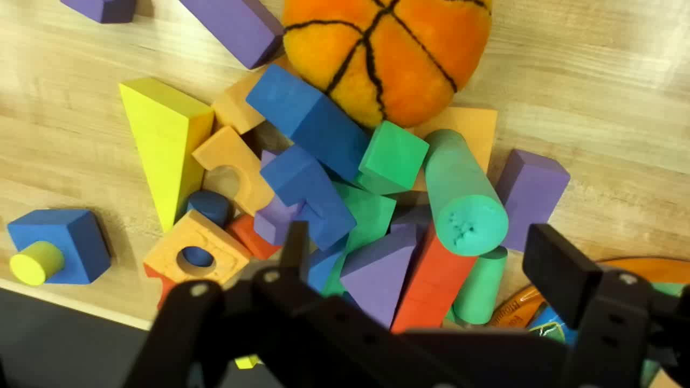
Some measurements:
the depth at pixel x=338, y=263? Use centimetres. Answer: 35.3
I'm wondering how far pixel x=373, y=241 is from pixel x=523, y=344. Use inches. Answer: 10.0
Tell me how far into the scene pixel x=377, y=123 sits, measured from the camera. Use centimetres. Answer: 26.9
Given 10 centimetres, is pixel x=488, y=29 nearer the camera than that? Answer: no
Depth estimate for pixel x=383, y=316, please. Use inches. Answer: 13.5
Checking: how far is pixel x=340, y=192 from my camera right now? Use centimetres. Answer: 32.6
